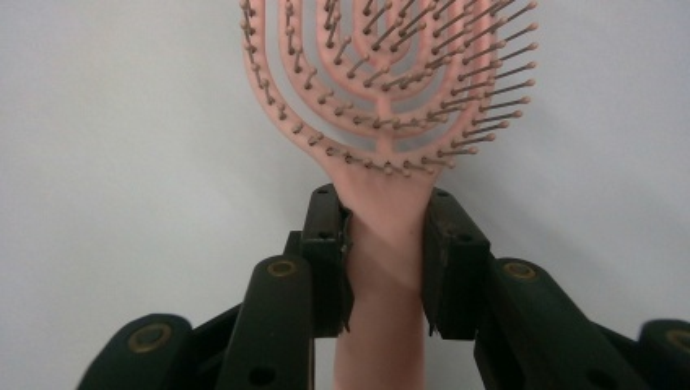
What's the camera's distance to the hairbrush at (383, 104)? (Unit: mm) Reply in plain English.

79mm.

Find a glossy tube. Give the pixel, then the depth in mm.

This image doesn't seem to have a glossy tube in it.

